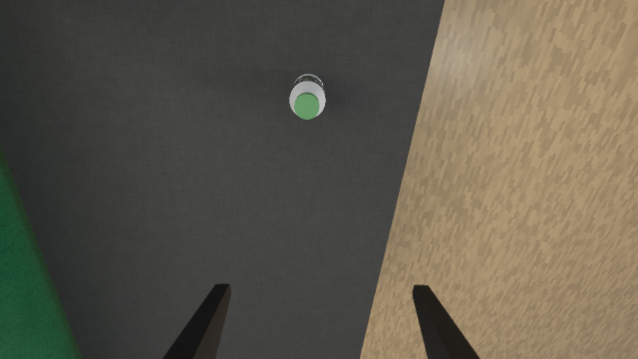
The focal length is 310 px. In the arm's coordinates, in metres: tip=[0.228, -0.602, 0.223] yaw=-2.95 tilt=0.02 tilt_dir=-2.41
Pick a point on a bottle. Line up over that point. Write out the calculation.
Bottle: at (307, 97)
Where the gripper would land: (317, 108)
Error right in the image ≈ -0.011 m
Error up in the image ≈ 0.013 m
Image right, in the arm's axes = (cos(yaw), sin(yaw)) = (cos(-2.95), sin(-2.95)) = (-0.982, -0.190)
Image up, in the arm's axes = (-sin(yaw), cos(yaw)) = (0.190, -0.982)
Move = error right * image right + error up * image up = -0.011 * (-0.982, -0.190) + 0.013 * (0.190, -0.982) = (0.013, -0.011) m
Goal = tip + move = (0.228, -0.602) + (0.013, -0.011) = (0.241, -0.613) m
Distance to move = sqrt(0.013^2 + (-0.011)^2) = 0.017 m
Lined up before the move (within 0.02 m)? 0.017 < 0.02, so yes
